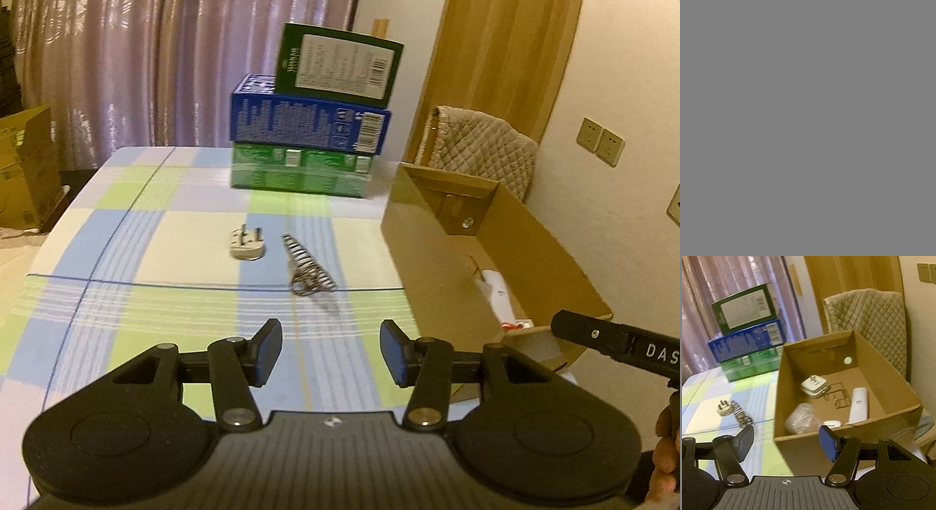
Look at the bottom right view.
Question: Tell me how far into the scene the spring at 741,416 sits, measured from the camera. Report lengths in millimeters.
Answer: 433

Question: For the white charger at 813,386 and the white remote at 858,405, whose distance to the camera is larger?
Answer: white charger

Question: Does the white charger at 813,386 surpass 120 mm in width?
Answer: nope

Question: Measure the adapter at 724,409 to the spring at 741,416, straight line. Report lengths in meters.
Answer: 0.103

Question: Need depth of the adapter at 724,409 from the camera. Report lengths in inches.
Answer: 19.9

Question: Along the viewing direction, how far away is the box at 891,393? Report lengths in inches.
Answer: 11.5

